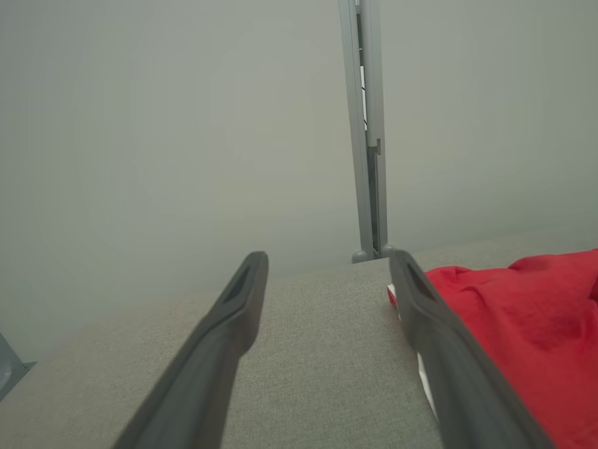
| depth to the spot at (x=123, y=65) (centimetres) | 60.3 |
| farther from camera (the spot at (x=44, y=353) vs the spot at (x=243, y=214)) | spot at (x=44, y=353) |
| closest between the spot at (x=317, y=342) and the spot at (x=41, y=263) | spot at (x=317, y=342) |
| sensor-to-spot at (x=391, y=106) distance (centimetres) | 63.8 |
